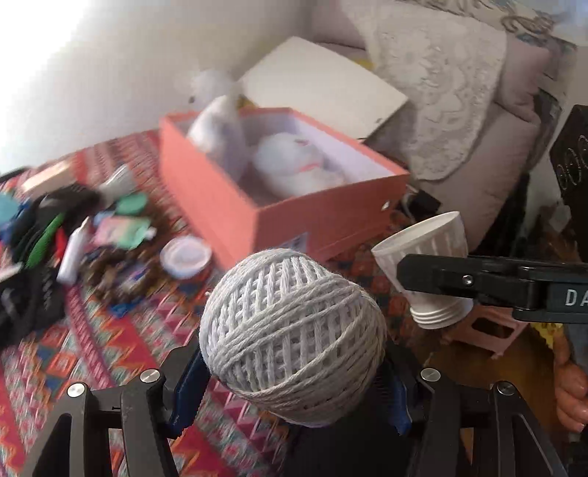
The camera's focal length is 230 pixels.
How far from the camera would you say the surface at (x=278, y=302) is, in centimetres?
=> 7.1 centimetres.
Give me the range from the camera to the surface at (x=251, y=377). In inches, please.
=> 2.6 inches.
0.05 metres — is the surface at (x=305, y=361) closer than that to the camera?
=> No.
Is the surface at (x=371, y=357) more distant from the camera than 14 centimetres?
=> No.
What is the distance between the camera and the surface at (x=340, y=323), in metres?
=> 0.072 metres.
